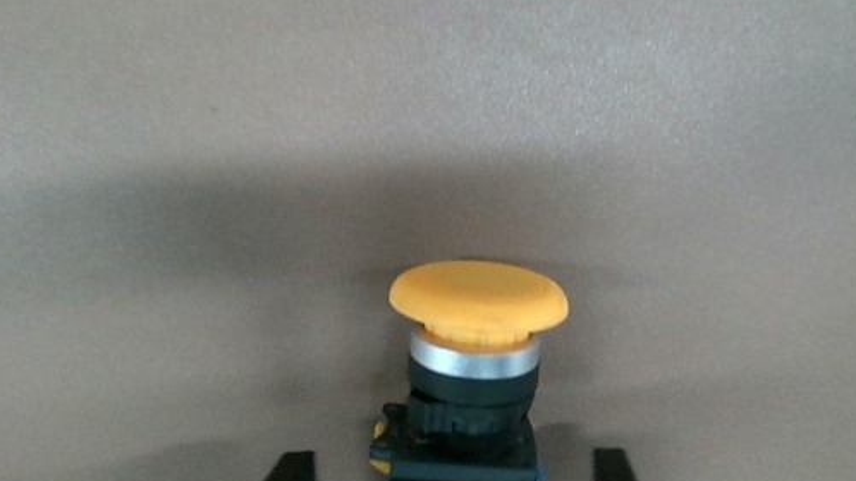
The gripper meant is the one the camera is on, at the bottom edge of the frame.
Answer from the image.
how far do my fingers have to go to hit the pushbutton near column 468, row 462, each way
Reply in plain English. About 0.4 centimeters right, 1.3 centimeters up and 2.0 centimeters back.
